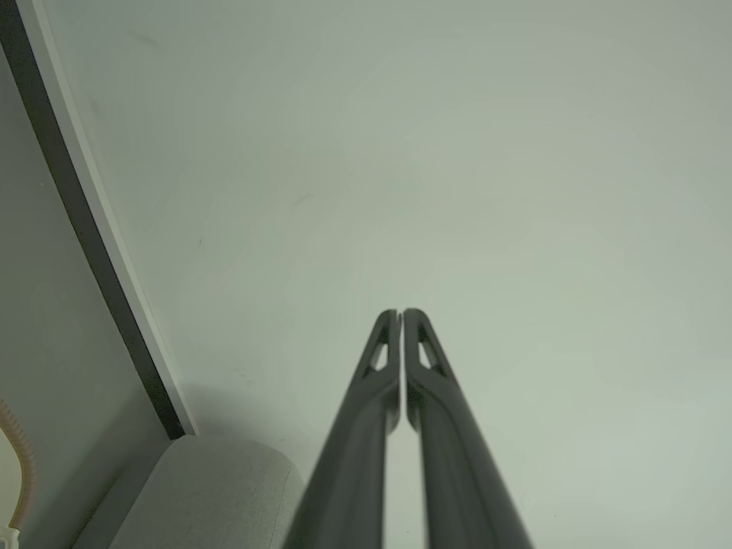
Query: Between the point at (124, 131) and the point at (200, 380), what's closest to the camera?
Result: the point at (124, 131)
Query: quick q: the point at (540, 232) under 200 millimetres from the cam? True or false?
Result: false
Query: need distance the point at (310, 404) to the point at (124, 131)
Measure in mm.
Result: 573 millimetres
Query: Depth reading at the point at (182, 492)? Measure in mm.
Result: 587 millimetres
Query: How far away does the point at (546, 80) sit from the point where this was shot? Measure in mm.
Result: 474 millimetres
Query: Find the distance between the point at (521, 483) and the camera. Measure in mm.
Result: 868 millimetres
